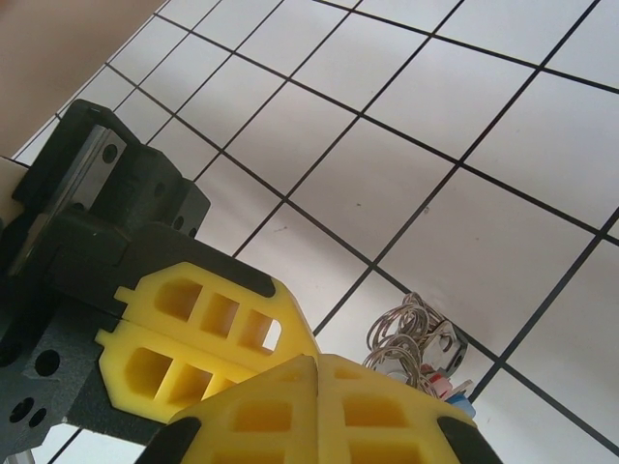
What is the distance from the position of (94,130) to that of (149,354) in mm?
66

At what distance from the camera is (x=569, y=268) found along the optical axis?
0.229m

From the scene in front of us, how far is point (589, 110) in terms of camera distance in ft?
0.864

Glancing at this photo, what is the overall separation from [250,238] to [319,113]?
13.2 cm

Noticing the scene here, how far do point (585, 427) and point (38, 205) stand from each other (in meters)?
0.262

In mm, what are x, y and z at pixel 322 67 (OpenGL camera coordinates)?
(13, 167, -376)

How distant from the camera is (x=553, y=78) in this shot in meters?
0.283

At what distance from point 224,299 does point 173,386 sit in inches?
0.99

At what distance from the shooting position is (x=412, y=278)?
26.1 centimetres

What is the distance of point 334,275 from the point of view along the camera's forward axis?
28.3 centimetres

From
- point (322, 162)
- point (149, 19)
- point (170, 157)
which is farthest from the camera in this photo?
point (149, 19)

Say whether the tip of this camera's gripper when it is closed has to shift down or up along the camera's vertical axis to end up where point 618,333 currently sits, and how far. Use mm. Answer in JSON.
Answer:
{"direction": "down", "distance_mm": 20}

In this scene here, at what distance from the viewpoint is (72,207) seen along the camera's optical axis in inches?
4.08

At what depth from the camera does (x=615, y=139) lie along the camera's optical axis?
0.819ft

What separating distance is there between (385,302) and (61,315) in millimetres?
204

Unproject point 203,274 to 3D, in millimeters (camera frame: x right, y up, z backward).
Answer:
(-28, -10, -101)

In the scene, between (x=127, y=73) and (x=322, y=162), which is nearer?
(x=322, y=162)

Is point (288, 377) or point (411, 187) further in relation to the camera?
point (411, 187)

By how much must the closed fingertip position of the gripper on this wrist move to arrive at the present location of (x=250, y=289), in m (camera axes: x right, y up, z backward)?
(-0.018, 0.020, -0.011)

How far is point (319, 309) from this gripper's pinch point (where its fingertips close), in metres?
0.184

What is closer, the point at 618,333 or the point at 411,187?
the point at 618,333

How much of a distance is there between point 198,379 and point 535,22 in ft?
1.198

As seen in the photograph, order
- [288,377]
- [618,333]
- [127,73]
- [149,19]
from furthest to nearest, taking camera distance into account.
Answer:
[149,19]
[127,73]
[618,333]
[288,377]

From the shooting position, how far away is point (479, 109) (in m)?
0.295

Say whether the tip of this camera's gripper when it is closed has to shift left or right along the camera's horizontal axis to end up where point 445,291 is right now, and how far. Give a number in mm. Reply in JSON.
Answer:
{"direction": "right", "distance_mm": 87}

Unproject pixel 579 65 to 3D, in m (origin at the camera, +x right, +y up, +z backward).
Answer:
(0.200, 0.126, -0.280)

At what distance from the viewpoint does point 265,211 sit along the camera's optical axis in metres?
0.330
